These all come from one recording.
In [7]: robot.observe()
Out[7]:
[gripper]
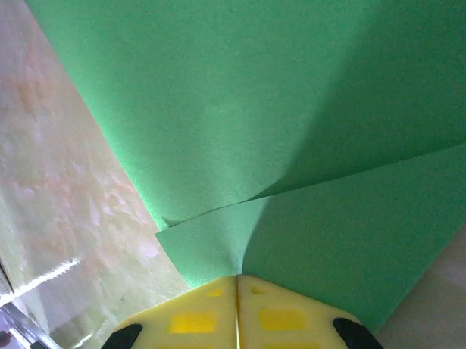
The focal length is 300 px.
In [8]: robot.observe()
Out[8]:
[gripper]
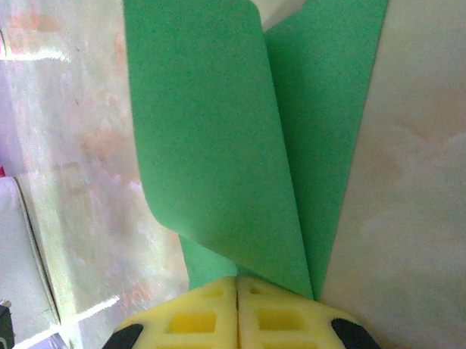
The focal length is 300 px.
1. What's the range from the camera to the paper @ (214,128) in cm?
Roughly 6.3 cm.
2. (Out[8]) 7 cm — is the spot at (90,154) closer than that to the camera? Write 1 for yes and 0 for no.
0
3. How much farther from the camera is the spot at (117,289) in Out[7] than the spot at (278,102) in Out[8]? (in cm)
8.9 cm.
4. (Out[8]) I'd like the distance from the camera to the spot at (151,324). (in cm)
Roughly 6.4 cm.
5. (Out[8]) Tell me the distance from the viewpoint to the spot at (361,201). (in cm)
Roughly 6.1 cm.
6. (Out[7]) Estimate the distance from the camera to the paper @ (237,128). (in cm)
Roughly 7.2 cm.
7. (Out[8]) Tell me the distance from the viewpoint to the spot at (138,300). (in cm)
Roughly 17.0 cm.
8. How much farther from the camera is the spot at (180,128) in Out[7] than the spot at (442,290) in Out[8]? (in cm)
2.9 cm.
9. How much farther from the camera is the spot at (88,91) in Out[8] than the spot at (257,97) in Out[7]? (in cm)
8.7 cm.
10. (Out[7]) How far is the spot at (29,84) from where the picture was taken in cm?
Roughly 13.5 cm.
